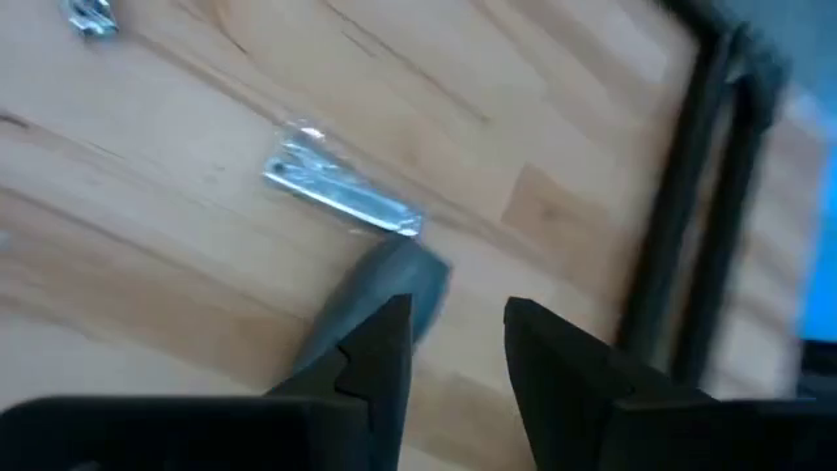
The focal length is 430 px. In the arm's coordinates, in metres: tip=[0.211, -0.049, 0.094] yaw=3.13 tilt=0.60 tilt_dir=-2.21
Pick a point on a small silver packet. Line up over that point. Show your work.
Small silver packet: pixel (343, 196)
Spot straight below the gripper: (368, 300)
Offset right in the image ≈ -0.010 m
Offset up in the image ≈ 0.050 m
Image right, in the arm's axes = (cos(yaw), sin(yaw)) = (cos(3.13), sin(3.13)) = (-1.000, 0.012)
Image up, in the arm's axes = (-sin(yaw), cos(yaw)) = (-0.012, -1.000)
Move = offset right * image right + offset up * image up = -0.010 * (-1.000, 0.012) + 0.050 * (-0.012, -1.000) = (0.009, -0.050) m
Target = tip + move = (0.211, -0.049) + (0.009, -0.050) = (0.220, -0.099) m
Distance to move = sqrt(0.009^2 + (-0.050)^2) = 0.051 m
Lined up to begin with (within 0.02 m)? 0.051 >= 0.02, so no
